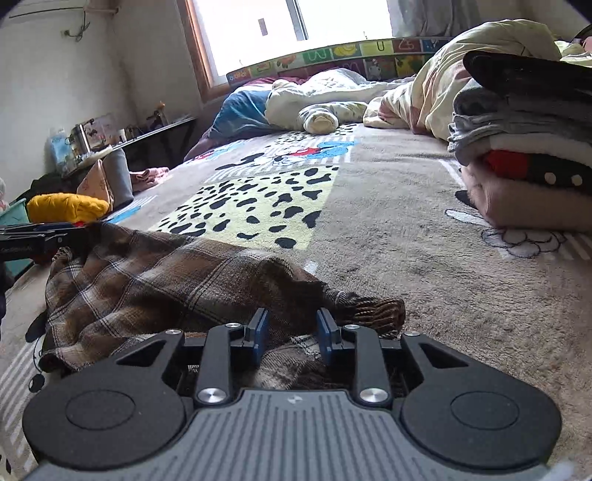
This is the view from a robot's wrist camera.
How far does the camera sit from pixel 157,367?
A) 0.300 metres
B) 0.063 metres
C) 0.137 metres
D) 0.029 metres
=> B)
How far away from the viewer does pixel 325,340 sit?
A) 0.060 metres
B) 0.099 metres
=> B)
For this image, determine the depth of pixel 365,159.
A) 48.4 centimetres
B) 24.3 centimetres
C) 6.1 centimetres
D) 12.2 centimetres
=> A)
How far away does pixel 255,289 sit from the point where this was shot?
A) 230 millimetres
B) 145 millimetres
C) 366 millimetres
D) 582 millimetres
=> B)
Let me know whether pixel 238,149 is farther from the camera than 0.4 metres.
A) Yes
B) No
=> A)
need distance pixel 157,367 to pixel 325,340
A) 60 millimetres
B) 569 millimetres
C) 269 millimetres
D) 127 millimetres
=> A)
